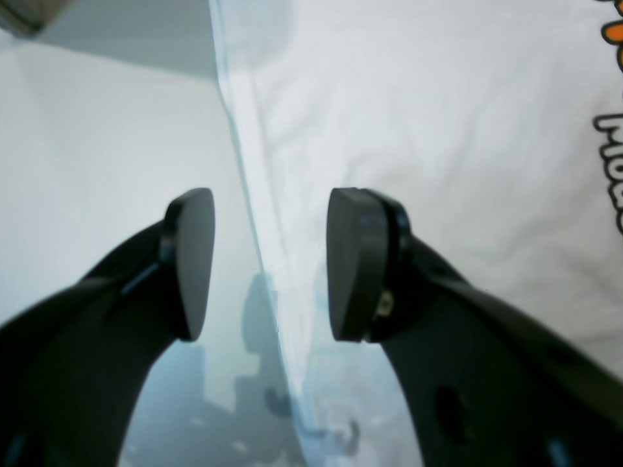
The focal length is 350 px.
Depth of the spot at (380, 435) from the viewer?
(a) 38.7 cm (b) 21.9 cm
(b)
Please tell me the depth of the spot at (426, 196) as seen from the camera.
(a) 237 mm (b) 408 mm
(a)
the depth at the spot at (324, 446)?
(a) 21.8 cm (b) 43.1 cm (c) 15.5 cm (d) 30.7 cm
(a)
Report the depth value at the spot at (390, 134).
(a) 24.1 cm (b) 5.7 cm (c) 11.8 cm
(a)
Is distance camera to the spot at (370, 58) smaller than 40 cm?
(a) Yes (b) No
(a)
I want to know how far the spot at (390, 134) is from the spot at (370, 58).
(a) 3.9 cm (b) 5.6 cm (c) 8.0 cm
(b)
